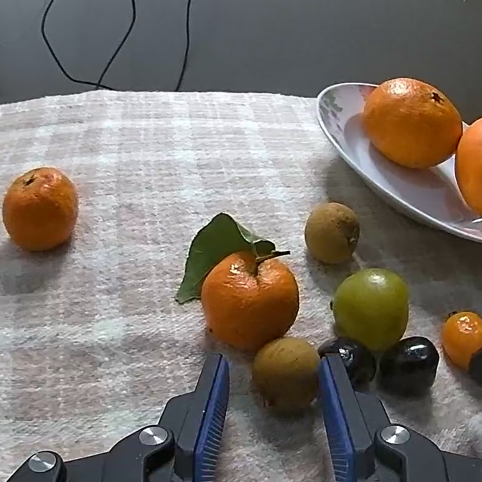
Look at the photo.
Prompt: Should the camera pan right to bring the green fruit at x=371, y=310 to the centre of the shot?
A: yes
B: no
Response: A

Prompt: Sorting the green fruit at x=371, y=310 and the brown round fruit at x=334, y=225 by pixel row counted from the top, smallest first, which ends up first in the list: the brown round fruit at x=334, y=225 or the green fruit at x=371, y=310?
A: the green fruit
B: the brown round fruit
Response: B

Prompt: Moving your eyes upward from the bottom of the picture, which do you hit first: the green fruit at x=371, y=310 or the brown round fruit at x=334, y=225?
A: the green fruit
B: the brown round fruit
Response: A

